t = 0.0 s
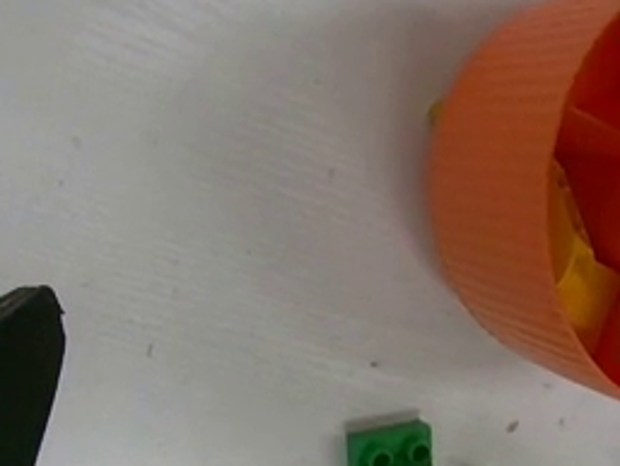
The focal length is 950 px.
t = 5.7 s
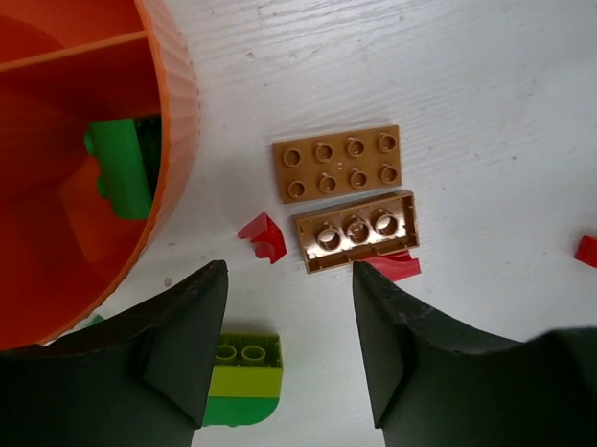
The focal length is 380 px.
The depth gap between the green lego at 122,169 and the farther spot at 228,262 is 91mm.
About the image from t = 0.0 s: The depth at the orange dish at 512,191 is 279mm.
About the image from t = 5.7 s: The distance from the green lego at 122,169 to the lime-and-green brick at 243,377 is 128mm.
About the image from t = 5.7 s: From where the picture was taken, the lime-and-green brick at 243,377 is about 196mm away.
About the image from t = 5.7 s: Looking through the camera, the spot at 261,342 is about 220mm away.
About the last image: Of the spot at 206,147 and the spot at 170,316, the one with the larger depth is the spot at 206,147.
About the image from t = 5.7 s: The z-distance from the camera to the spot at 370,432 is 257mm.
